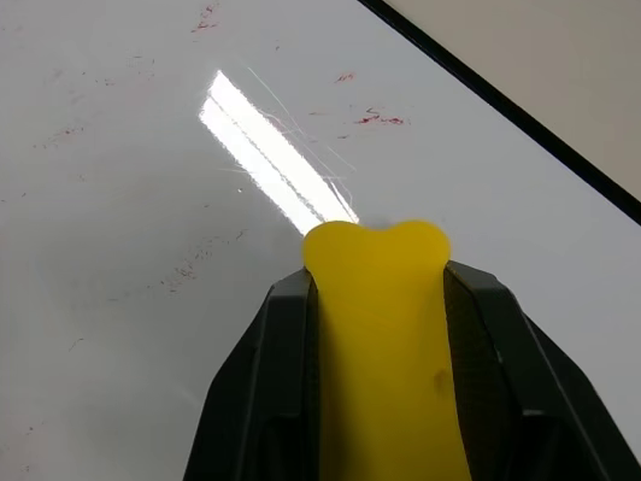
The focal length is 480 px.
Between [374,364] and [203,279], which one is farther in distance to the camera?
[203,279]

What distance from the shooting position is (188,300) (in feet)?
0.394

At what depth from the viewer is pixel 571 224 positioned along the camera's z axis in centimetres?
11.9

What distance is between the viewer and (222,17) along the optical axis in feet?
0.461

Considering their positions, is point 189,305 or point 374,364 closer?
point 374,364

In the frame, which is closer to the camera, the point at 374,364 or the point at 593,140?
the point at 374,364

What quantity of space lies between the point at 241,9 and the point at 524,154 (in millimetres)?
92

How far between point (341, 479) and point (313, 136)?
0.085m

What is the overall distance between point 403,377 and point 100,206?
9.1 centimetres

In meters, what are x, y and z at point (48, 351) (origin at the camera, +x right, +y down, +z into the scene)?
(-0.067, 0.027, 0.118)

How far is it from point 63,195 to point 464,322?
0.109m

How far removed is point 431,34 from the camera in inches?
5.36

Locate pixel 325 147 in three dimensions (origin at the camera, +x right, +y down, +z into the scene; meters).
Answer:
(0.002, -0.025, 0.130)

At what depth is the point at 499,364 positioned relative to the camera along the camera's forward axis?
6.6 cm

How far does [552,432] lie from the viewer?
0.202 ft

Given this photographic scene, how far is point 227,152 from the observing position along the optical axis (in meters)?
0.130

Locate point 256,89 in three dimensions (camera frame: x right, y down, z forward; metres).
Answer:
(-0.018, -0.043, 0.135)

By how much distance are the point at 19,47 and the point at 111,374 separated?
0.100 m

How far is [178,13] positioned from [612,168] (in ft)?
0.426

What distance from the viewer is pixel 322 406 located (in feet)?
0.285

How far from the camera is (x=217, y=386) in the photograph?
68mm
